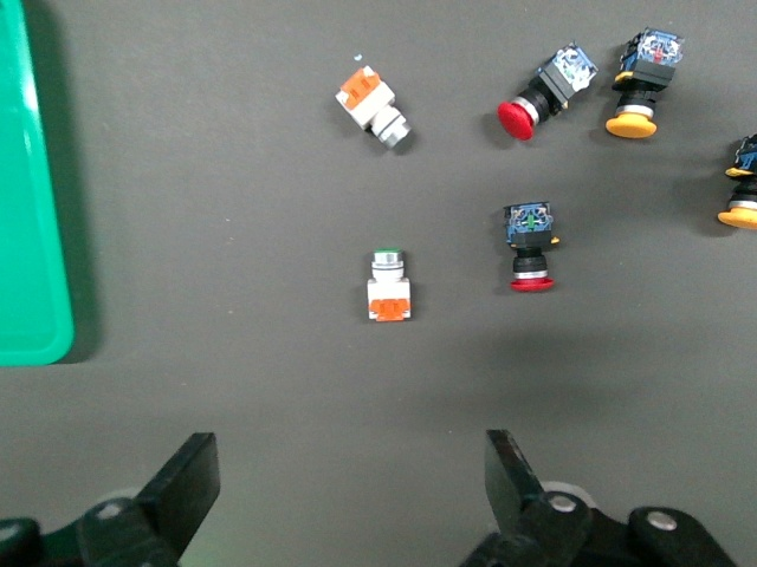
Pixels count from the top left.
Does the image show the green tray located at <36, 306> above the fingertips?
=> yes
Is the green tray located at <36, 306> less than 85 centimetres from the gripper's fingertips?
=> yes
